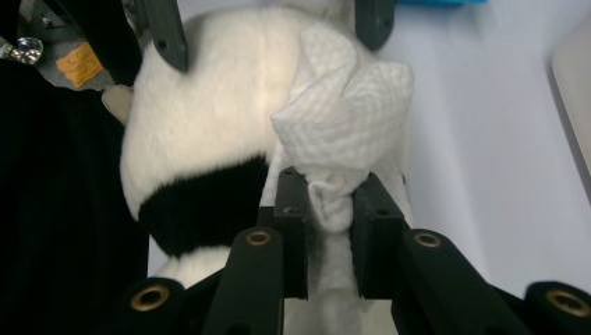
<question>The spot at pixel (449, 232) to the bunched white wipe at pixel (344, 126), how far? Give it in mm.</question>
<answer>170</answer>
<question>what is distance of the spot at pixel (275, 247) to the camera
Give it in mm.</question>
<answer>66</answer>
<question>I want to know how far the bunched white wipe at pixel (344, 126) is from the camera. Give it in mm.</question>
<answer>82</answer>
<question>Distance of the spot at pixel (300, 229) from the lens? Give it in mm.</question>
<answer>73</answer>
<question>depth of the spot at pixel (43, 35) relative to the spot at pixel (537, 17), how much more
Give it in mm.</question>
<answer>884</answer>
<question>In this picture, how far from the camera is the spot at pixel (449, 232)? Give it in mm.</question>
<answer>211</answer>
